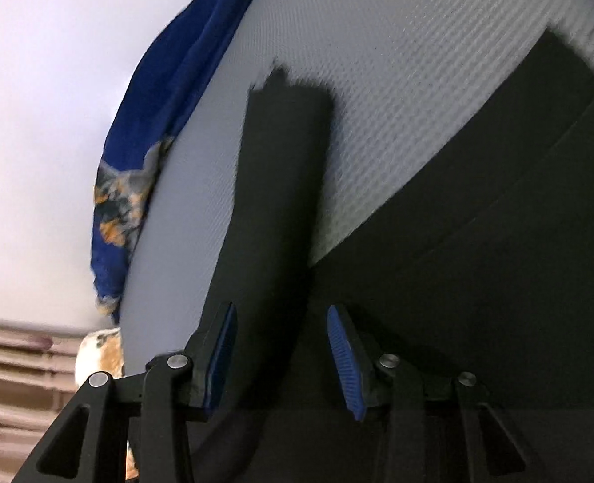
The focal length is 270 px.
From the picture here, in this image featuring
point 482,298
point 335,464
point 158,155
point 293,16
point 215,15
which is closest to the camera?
point 482,298

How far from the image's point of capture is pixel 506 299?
0.074m

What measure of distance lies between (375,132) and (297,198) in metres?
0.053

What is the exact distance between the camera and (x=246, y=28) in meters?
0.261

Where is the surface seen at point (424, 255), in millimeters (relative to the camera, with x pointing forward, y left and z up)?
(101, -51, -6)

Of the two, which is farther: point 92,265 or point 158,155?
point 92,265

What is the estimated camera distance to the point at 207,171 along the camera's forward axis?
0.269m

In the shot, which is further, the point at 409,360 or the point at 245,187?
the point at 245,187

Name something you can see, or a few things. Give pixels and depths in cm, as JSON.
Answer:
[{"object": "black strip", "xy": [281, 168], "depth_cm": 15.3}, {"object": "mattress", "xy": [393, 26], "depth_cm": 11.3}]

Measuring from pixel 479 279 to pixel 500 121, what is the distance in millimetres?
62

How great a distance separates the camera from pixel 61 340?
824 mm

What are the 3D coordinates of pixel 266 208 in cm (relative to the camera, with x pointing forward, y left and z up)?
(15.4, 1.7, 1.9)

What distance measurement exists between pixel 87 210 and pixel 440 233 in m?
0.706

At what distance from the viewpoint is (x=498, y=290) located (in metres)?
0.077

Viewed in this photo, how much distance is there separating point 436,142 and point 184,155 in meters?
0.329

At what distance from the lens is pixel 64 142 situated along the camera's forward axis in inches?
14.49

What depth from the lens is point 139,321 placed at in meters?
0.474

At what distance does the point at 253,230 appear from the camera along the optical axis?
158 millimetres
